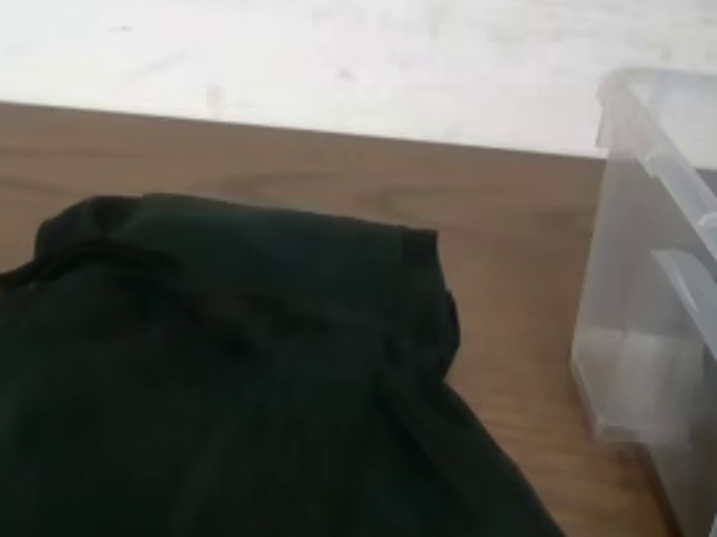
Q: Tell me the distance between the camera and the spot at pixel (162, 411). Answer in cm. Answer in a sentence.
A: The range from the camera to the spot at pixel (162, 411) is 29.1 cm.
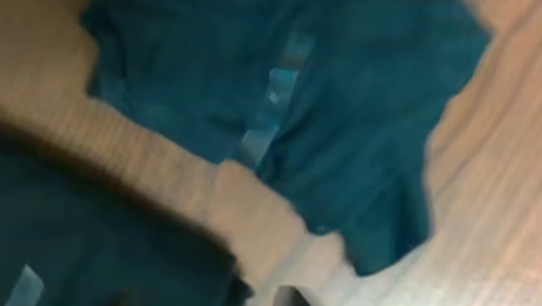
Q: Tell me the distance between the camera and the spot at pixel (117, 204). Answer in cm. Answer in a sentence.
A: The range from the camera to the spot at pixel (117, 204) is 27.0 cm.
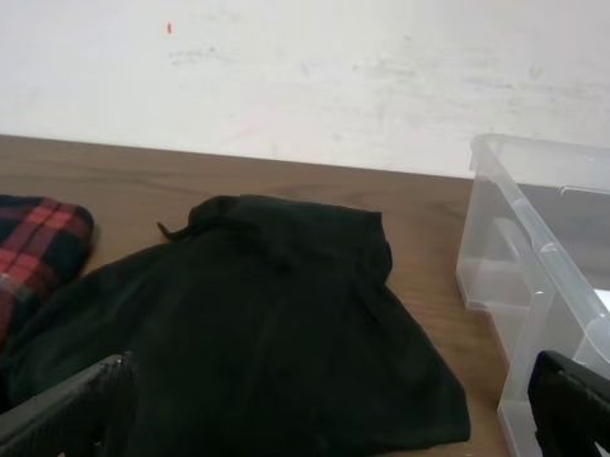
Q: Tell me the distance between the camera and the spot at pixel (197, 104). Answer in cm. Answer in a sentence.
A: The range from the camera to the spot at pixel (197, 104) is 59.8 cm.
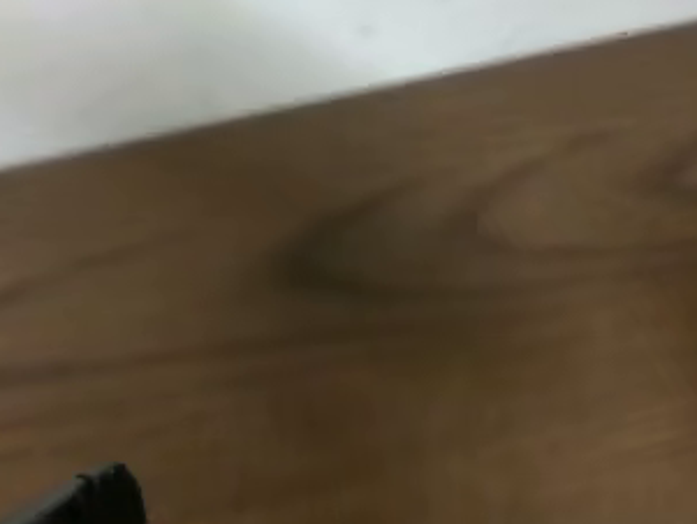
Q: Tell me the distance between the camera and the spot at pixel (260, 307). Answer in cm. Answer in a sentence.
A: The range from the camera to the spot at pixel (260, 307) is 38.3 cm.
